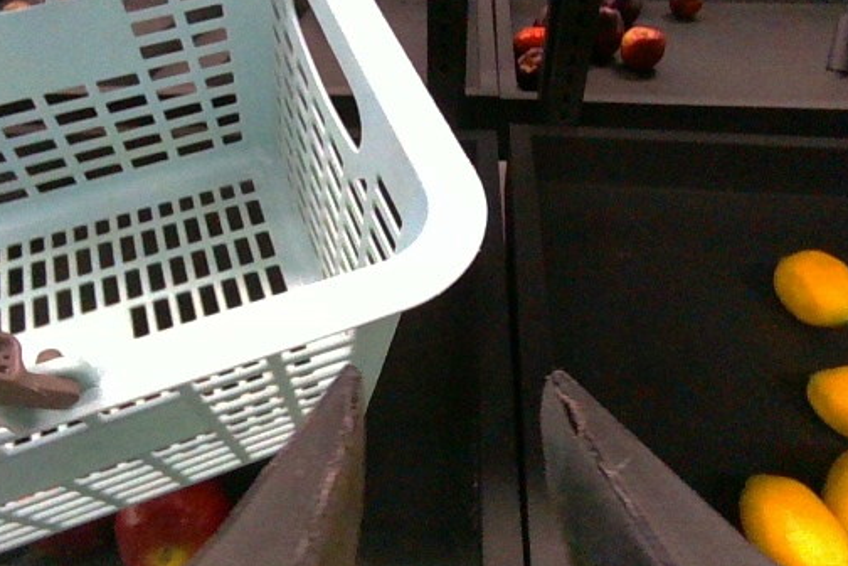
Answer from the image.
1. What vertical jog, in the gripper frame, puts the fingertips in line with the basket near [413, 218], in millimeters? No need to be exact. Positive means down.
34
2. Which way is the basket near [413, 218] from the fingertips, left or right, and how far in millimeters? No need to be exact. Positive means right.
-3
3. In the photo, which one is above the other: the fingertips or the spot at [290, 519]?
the fingertips
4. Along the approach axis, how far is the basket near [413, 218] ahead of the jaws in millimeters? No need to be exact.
119
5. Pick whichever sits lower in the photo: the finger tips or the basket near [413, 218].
the finger tips
